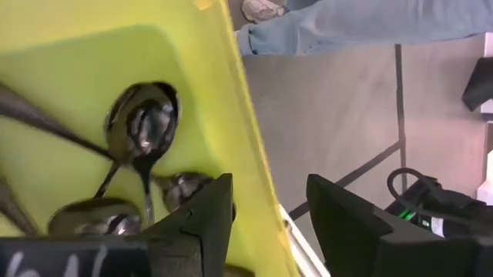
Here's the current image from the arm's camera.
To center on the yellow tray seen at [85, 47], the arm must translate left.
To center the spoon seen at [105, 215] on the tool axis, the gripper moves 9 cm left and 3 cm down.
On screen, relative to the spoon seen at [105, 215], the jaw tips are higher.
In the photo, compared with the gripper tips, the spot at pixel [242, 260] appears lower.
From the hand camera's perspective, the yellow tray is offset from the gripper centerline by 6 cm up.
